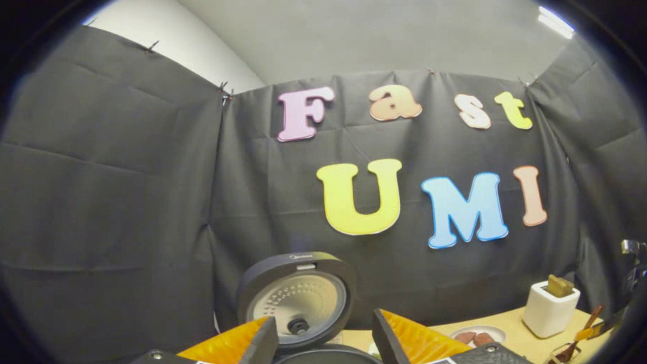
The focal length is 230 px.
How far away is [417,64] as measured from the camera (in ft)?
7.907

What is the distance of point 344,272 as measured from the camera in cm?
37.5

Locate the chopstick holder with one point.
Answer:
(550, 309)

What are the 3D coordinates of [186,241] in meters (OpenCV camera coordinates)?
(-0.584, 0.269, 0.789)

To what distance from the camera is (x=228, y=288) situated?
0.847 meters

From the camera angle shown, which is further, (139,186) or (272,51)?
(272,51)

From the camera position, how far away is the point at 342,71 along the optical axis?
2830 mm

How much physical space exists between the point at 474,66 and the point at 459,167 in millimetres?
2568

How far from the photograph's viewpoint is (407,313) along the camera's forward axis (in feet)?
2.289

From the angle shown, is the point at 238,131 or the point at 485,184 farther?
the point at 238,131

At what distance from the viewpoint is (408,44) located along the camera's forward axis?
82.92 inches

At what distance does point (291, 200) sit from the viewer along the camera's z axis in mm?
940

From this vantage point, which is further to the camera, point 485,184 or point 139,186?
point 485,184

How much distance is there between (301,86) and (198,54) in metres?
1.492

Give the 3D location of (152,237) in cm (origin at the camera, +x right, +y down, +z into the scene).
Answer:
(-64.4, 21.3, 63.7)

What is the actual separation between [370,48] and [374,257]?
273.7cm

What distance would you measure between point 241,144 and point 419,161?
872mm

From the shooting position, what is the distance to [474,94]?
95.2 cm
